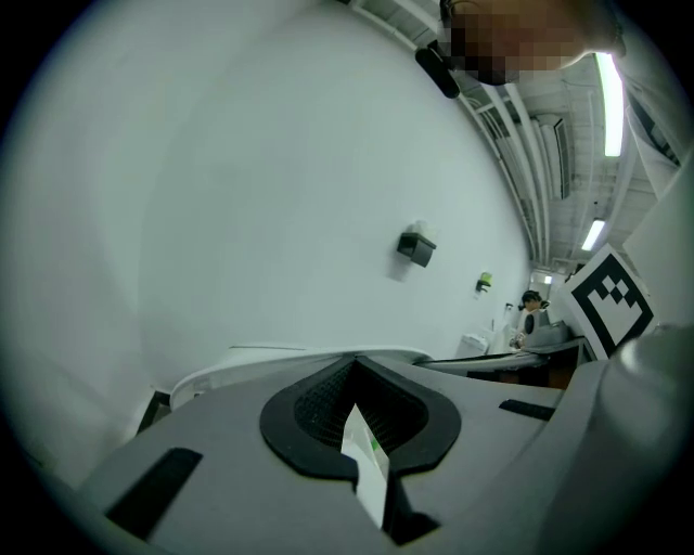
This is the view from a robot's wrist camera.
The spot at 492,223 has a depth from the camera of 1352 millimetres.
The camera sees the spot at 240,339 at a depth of 545 millimetres.
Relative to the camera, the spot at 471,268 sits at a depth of 1235 millimetres.
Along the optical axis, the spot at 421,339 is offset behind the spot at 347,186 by 444 millimetres.
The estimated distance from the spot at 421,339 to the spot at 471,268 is 771 millimetres.
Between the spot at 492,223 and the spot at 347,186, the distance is 1670 millimetres.
